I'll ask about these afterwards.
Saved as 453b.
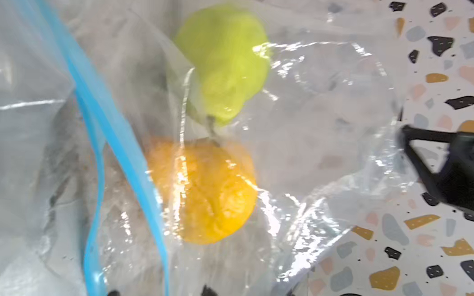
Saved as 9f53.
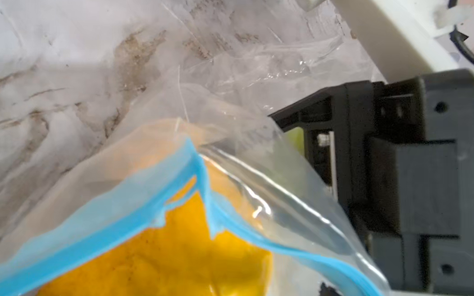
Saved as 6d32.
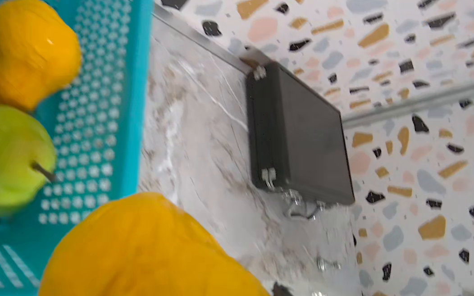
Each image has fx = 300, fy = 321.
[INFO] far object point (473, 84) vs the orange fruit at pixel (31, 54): Point (473, 84)
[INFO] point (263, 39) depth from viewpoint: 0.573m
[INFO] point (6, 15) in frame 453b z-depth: 0.108m
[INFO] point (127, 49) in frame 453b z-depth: 0.180m
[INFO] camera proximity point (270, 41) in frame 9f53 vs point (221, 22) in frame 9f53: Point (221, 22) in frame 9f53
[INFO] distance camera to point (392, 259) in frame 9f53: 0.114m
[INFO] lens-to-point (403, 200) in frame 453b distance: 0.739m
